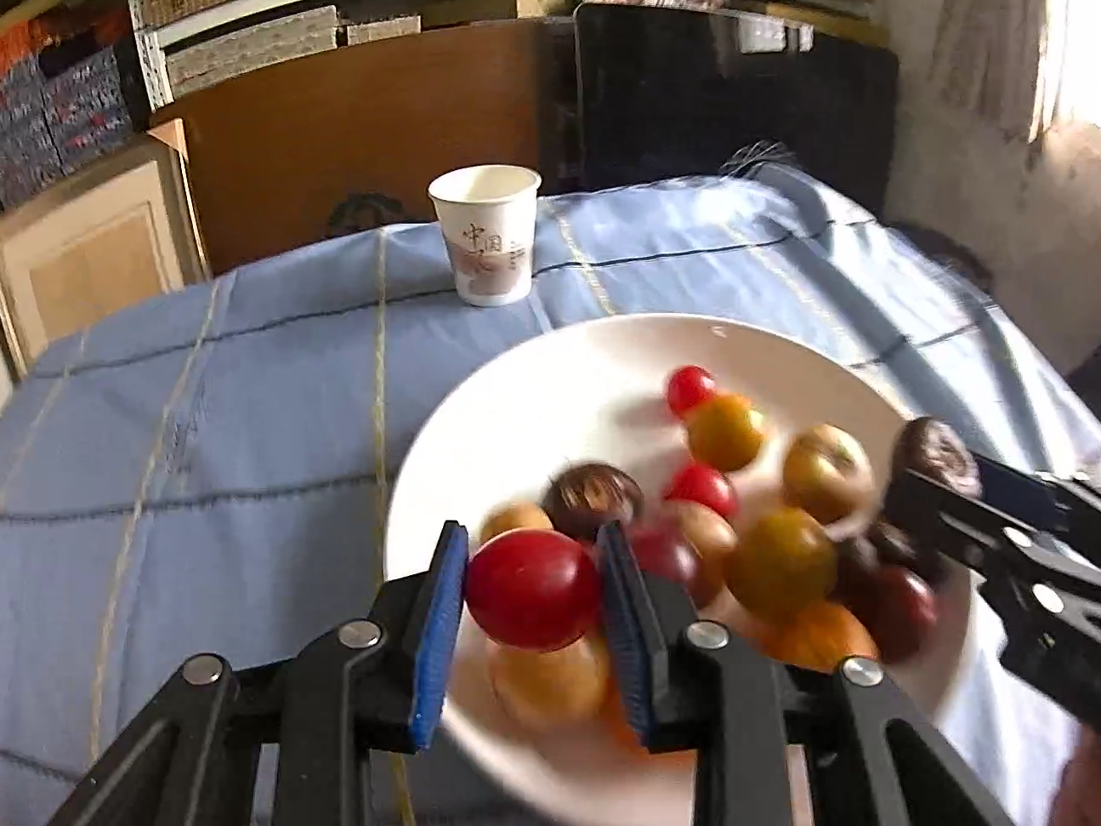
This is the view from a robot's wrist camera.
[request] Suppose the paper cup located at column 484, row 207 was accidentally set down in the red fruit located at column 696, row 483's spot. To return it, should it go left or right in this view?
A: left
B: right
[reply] A
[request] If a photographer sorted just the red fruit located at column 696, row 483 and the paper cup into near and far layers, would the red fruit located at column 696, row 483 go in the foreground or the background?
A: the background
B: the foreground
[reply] B
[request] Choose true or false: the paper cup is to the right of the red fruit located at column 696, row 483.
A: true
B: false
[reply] B
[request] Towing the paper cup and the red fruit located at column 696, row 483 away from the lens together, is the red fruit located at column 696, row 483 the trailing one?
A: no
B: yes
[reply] B
